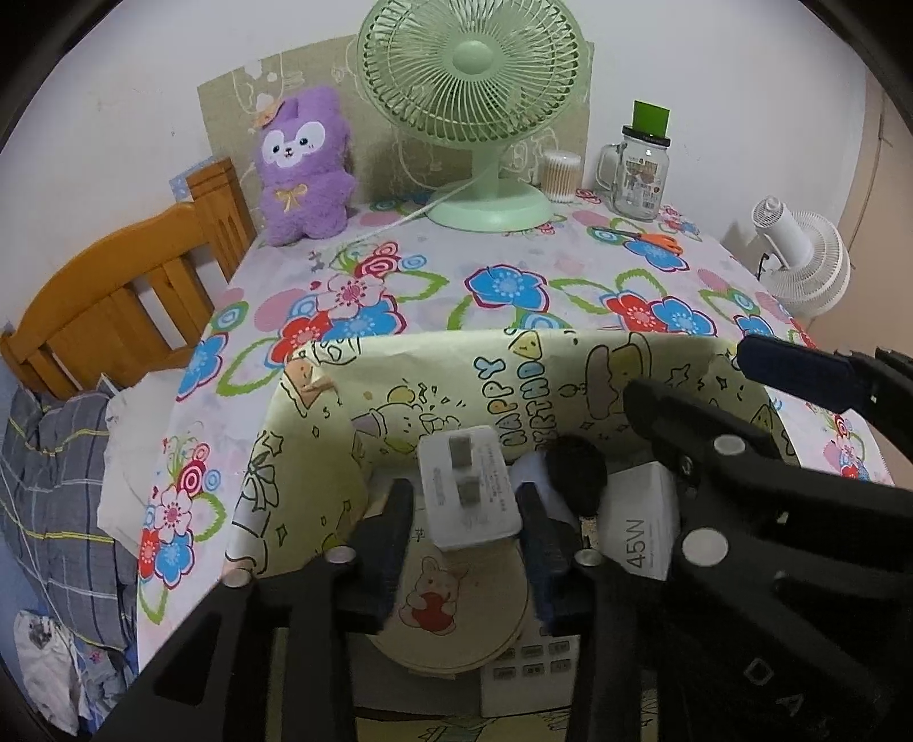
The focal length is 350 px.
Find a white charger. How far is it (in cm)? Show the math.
Position in the image: (471, 503)
Edges: (424, 494), (509, 479)
Size in pixels = sqrt((509 - 424)^2 + (494 - 479)^2) = 86 px
Physical size: about 2.6 cm
Distance = focal length * physical size / size in pixels = 350 * 2.6 / 86 = 10.6 cm
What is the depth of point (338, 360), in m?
0.127
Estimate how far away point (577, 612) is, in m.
0.060
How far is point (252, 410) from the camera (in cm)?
23.3
